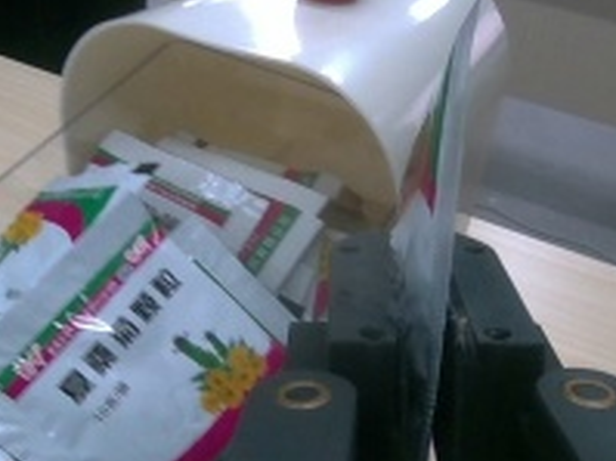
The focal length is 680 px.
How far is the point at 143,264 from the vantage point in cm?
18.5

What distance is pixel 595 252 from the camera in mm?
1610

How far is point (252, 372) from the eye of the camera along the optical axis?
0.633 ft

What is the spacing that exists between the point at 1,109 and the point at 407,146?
1.659 ft

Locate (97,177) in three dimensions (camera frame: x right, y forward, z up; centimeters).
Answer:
(-6.6, 21.4, 1.6)

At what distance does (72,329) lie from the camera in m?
0.17

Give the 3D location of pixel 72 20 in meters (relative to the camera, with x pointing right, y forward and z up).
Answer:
(-0.473, 1.385, 0.425)

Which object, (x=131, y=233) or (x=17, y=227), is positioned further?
(x=17, y=227)

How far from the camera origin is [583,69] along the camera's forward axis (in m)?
1.46

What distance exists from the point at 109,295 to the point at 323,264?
0.296 ft

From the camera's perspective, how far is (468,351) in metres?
0.08

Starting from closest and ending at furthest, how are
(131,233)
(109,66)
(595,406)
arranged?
(595,406) < (131,233) < (109,66)

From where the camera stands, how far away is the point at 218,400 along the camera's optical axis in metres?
0.18

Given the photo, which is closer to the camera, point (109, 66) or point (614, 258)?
point (109, 66)

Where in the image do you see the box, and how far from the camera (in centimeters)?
[308,66], 18.7 centimeters

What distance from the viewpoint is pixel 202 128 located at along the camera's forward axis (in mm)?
296

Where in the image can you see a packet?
(428, 332)

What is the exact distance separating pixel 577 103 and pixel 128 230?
1501 millimetres

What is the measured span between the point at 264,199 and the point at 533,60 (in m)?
1.41
